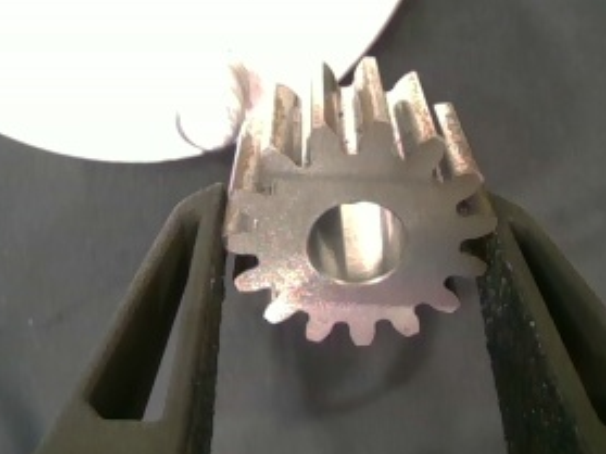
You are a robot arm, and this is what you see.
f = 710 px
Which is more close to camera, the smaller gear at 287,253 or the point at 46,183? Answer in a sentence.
In the depth comparison of the smaller gear at 287,253 and the point at 46,183, the closer one is the smaller gear at 287,253.
